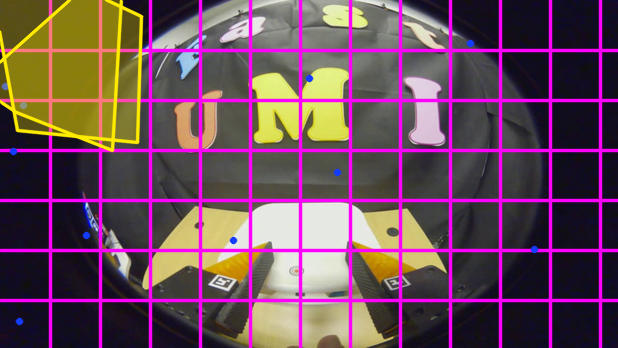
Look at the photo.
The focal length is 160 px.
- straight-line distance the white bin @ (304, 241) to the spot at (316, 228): 3.4 centimetres.
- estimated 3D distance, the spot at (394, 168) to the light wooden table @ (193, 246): 85.6 centimetres.
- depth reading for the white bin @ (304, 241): 18.9 centimetres.
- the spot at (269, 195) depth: 61.5 centimetres.
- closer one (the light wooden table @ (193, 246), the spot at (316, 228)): The spot at (316, 228).
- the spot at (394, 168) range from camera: 50.8 centimetres.
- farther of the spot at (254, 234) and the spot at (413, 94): The spot at (413, 94).
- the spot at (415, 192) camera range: 55.4 centimetres.
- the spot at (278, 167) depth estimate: 56.3 centimetres.
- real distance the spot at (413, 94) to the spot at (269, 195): 71.1 centimetres.
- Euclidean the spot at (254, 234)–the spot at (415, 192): 64.8 centimetres.
